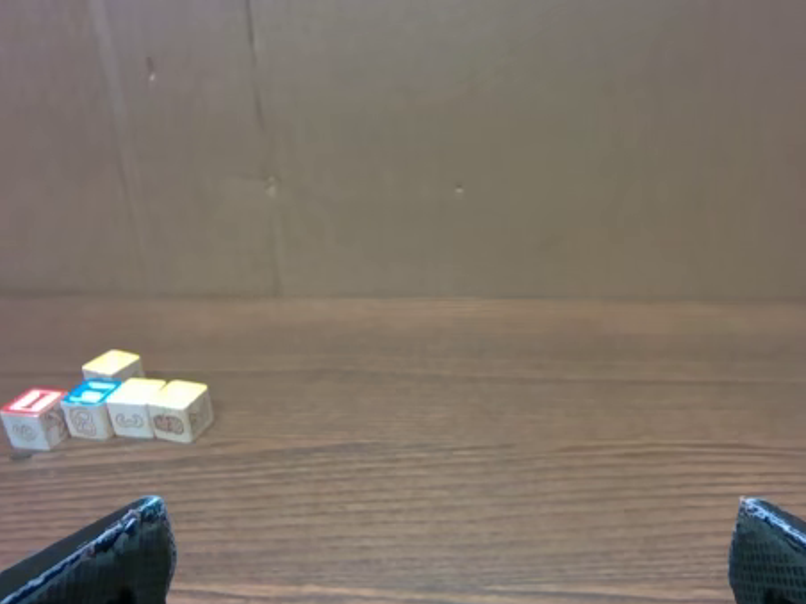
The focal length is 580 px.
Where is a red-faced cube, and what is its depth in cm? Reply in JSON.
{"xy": [34, 419], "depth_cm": 38.5}
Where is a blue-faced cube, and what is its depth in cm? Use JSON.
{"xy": [88, 410], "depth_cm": 39.8}
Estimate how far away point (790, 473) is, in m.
0.383
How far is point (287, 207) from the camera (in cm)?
59.8
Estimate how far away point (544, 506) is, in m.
0.353
